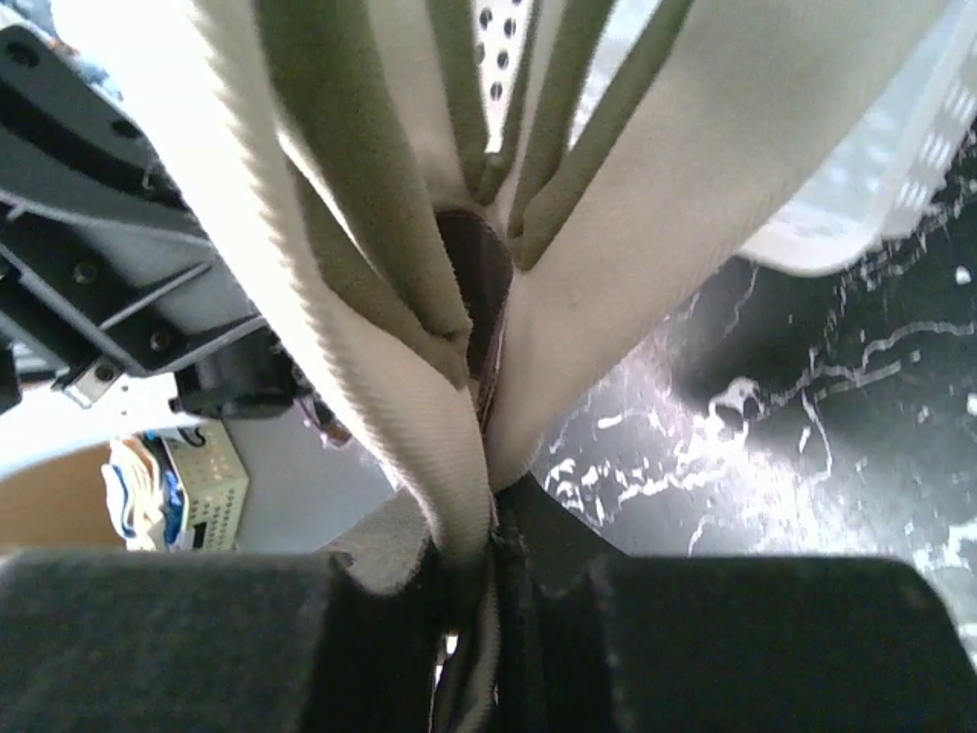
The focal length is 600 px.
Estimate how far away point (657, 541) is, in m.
0.335
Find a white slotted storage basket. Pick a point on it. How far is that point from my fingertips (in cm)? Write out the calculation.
Where the fingertips would meet: pixel (479, 452), depth ~ 14.9 cm
White slotted storage basket: pixel (211, 474), depth ~ 76.7 cm
Forward = object depth - fingertip depth = 76.7 - 14.9 = 61.8 cm
Right of the fingertips ~ -35.6 cm
Down from the fingertips ~ 11.1 cm
Straight-line distance = sqrt(forward**2 + right**2 + down**2) = sqrt(61.8**2 + (-35.6)**2 + 11.1**2) = 72.2 cm
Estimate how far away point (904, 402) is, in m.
0.239
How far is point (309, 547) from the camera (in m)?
0.686
